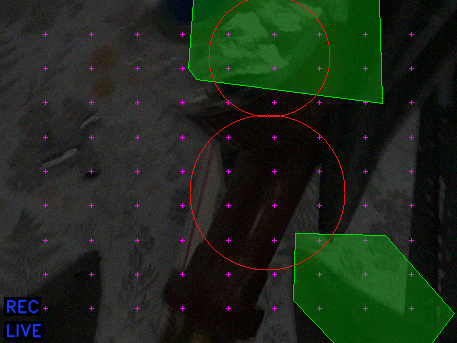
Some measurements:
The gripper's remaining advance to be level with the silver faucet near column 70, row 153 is 30.7 cm.
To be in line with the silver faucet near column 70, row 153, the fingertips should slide 13.9 cm to the left.
